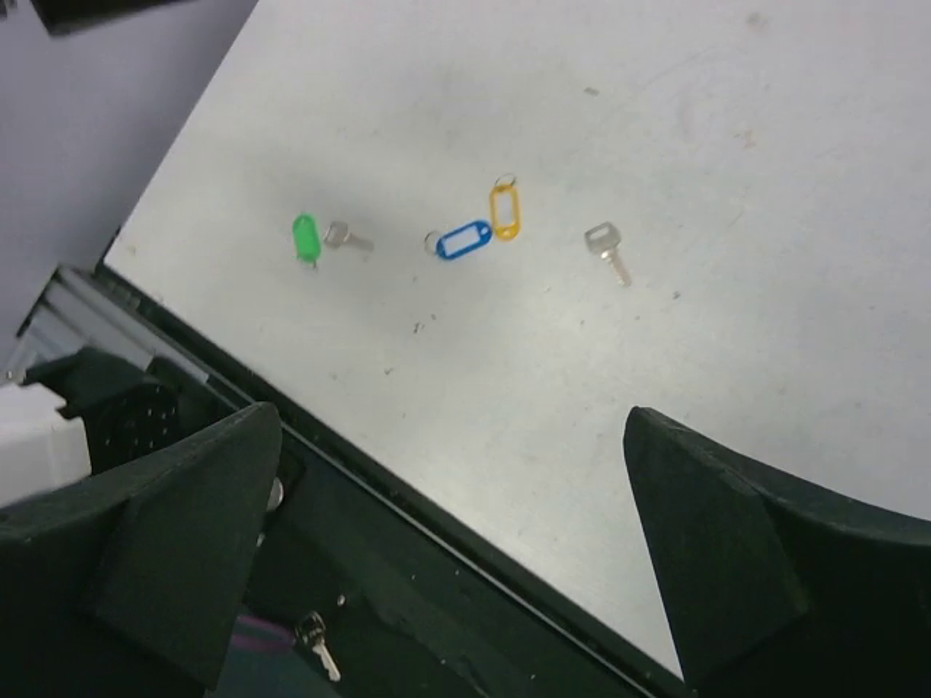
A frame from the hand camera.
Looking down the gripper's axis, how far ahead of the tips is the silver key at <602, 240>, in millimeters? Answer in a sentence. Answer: The remaining forward travel before the fingers are even with the silver key at <602, 240> is 260 millimetres.
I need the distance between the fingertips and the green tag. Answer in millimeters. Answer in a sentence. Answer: From the end effector fingertips to the green tag it is 424 millimetres.
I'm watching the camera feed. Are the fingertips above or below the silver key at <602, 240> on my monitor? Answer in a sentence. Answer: The fingertips appear below the silver key at <602, 240> in the photo.
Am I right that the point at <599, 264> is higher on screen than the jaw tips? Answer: Yes.
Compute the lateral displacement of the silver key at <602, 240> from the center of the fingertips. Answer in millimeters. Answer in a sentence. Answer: The side offset from the fingertips to the silver key at <602, 240> works out to 109 millimetres right.
